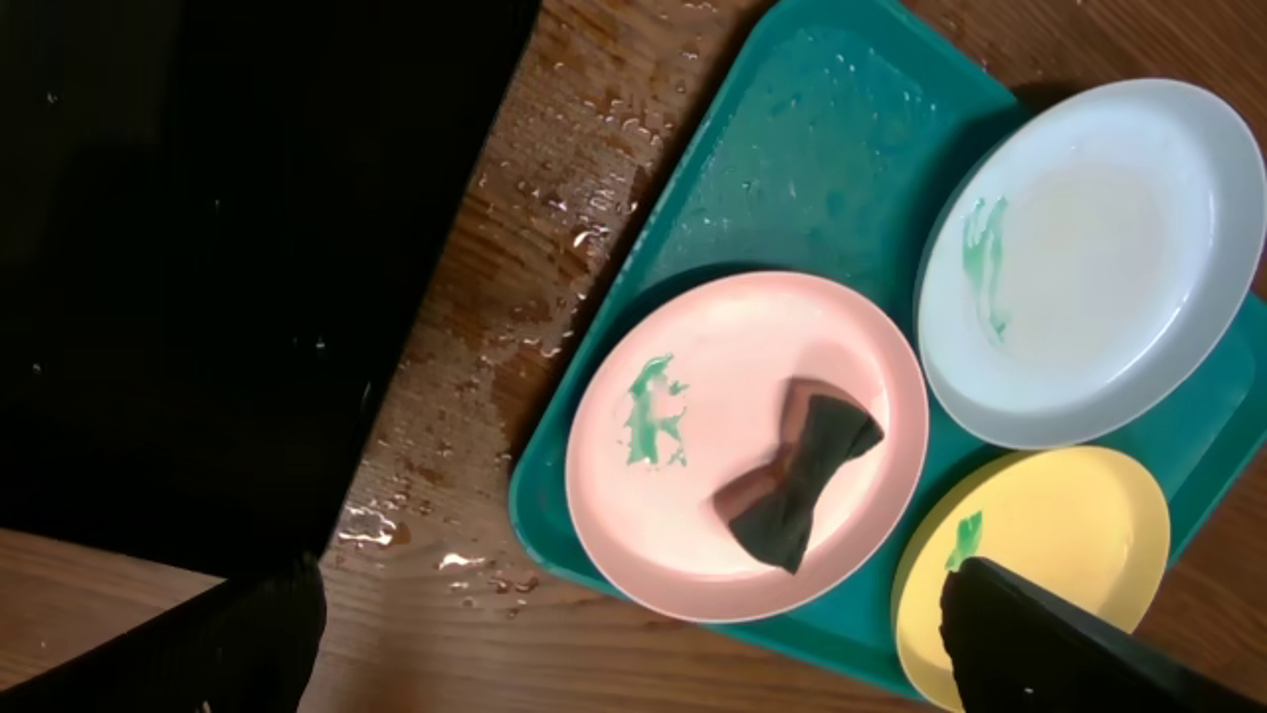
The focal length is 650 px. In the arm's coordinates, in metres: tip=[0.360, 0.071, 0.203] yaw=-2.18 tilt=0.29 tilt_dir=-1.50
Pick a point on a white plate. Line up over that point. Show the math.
White plate: at (1095, 258)
Spot straight below the gripper: (531, 307)
Gap right in the image ≈ 0.294 m
Gap up in the image ≈ 0.019 m
Image right, in the arm's axes = (cos(yaw), sin(yaw)) = (cos(-2.18), sin(-2.18)) = (-0.572, -0.820)
Image up, in the arm's axes = (-sin(yaw), cos(yaw)) = (0.820, -0.572)
Move = gap right × image right + gap up × image up = 0.294 × (-0.572, -0.820) + 0.019 × (0.820, -0.572) = (-0.153, -0.252) m
Goal = tip + move = (0.360, 0.071) + (-0.153, -0.252) = (0.207, -0.181) m
Distance to move = √((-0.153)² + (-0.252)²) = 0.295 m
Lined up already (within 0.02 m)? 0.295 ≥ 0.02, so no
